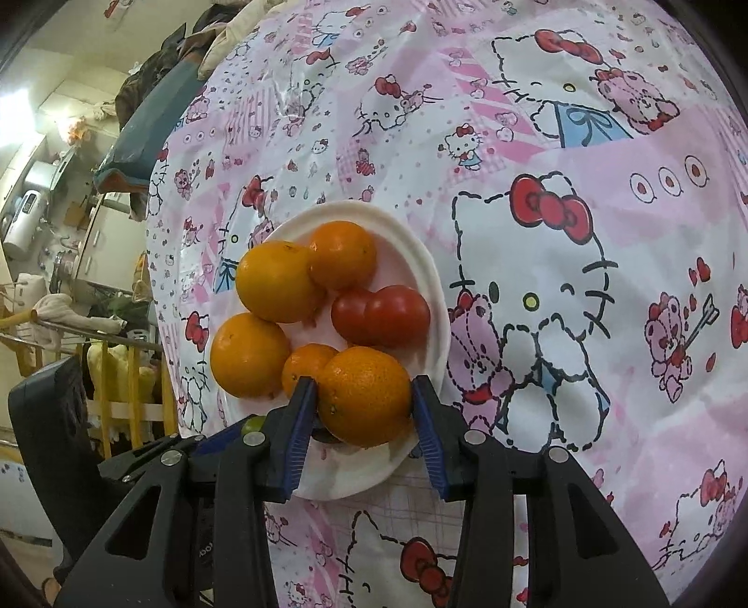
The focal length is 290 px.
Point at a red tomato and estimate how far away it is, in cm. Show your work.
Location: (398, 315)
Edge pixels: (394, 285), (400, 346)
Apparent size = √((400 - 394)² + (346 - 285)²) = 61 px
Physical size ≈ 2.9 cm
Distance = focal length · physical size / apparent size = 290 · 2.9 / 61 = 13.8 cm
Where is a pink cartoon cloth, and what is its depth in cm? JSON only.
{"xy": [559, 148], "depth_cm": 10.8}
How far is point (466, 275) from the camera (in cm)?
13.5
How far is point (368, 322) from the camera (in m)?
0.144
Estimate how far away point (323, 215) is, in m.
0.195
